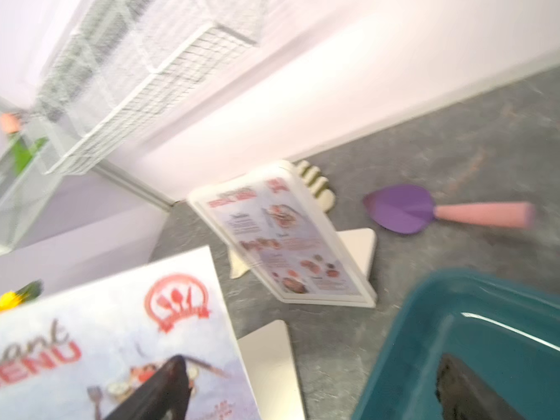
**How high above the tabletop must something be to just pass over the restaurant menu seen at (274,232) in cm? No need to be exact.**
19 centimetres

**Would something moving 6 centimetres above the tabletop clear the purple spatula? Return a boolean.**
true

